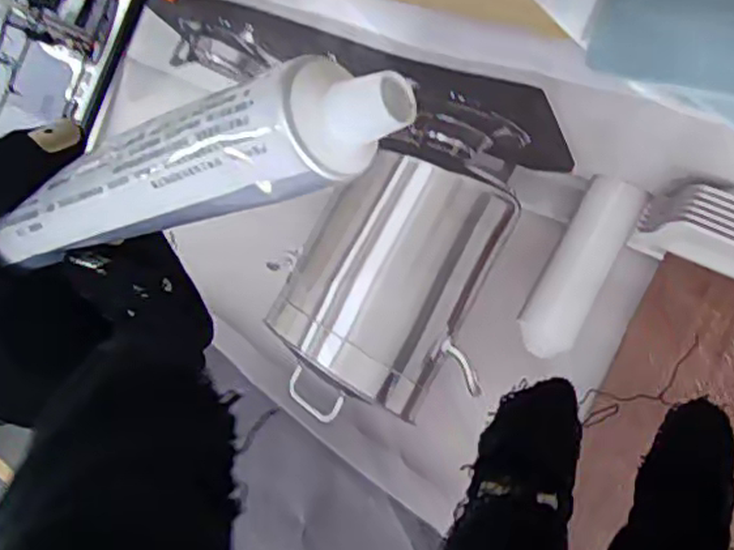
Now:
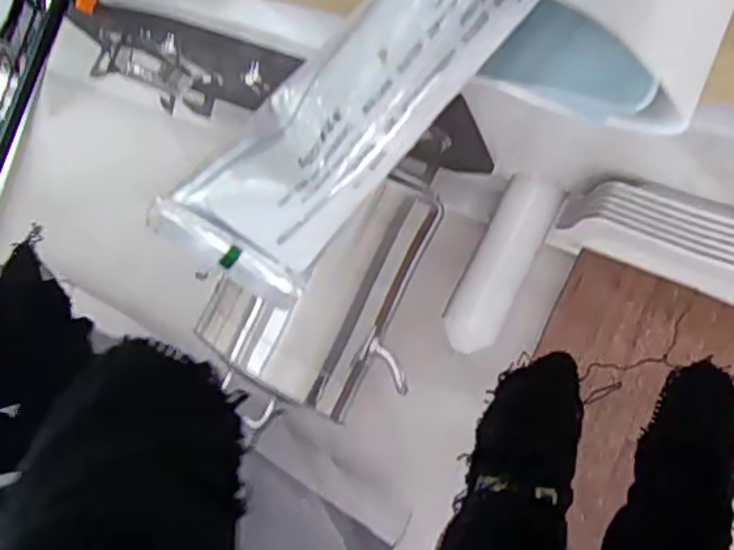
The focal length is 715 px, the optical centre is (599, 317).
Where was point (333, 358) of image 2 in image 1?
[404, 356]
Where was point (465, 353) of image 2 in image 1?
[541, 357]
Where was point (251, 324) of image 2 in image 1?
[322, 317]
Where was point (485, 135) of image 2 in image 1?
[565, 132]
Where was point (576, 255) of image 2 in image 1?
[660, 260]
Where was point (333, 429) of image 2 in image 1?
[403, 428]
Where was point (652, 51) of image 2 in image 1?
out of view
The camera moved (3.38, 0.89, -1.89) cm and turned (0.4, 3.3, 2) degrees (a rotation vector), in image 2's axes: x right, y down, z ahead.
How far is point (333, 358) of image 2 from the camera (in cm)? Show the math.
In image 1: (404, 356)
Lens distortion: small
Without the rotation = (404, 356) rotated by (-0.4, -3.3, -2) degrees = (361, 369)
Shift in x = 361 - 333 = 28 px
Pixels from centre = 361 - 599 = -238 px
Depth = (focal length · move right - pixels from centre · move ahead) / shift = (715 · 3.38 - (-238) · (-1.89)) / 28 = (2416.7 - 449.82) / 28 = 1966.88 / 28 = 70.2 cm
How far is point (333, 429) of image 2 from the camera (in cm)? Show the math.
In image 1: (403, 428)
Lens distortion: small
Without the rotation = (403, 428) rotated by (-0.4, -3.3, -2) degrees = (362, 443)
Shift in x = 362 - 333 = 29 px
Pixels from centre = 362 - 599 = -237 px
Depth = (focal length · move right - pixels from centre · move ahead) / shift = (715 · 3.38 - (-237) · (-1.89)) / 29 = (2416.7 - 447.93) / 29 = 1968.77 / 29 = 67.9 cm
